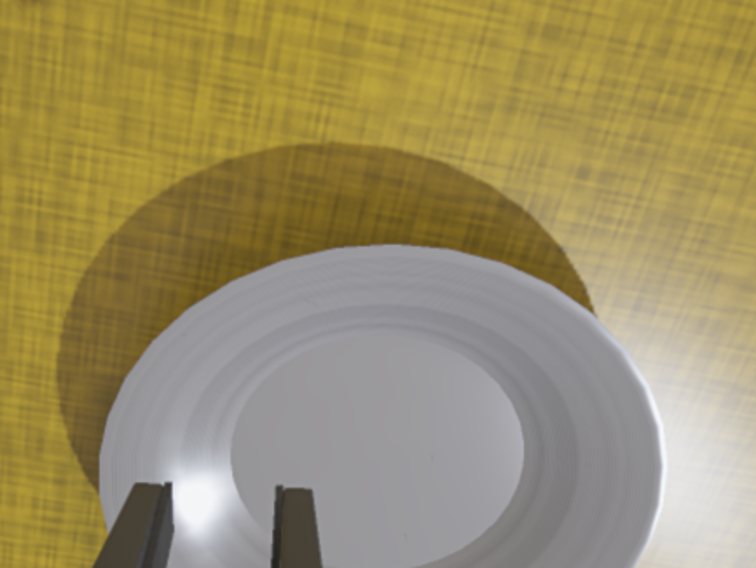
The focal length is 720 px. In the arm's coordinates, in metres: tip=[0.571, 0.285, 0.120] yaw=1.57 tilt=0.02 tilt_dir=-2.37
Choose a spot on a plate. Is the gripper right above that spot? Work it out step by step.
Plate: pixel (407, 453)
Where the gripper would land: (256, 317)
Gap right in the image ≈ 0.042 m
Gap up in the image ≈ -0.047 m
Image right, in the arm's axes = (cos(yaw), sin(yaw)) = (cos(1.57), sin(1.57)) = (0.001, 1.000)
Image up, in the arm's axes = (-sin(yaw), cos(yaw)) = (-1.000, 0.001)
Move = gap right × image right + gap up × image up = 0.042 × (0.001, 1.000) + (-0.047) × (-1.000, 0.001) = (0.047, 0.042) m
Target = tip + move = (0.571, 0.285) + (0.047, 0.042) = (0.618, 0.327) m
Length of the move = √(0.047² + 0.042²) = 0.063 m
Lined up (within 0.02 m)? 0.063 ≥ 0.02, so no
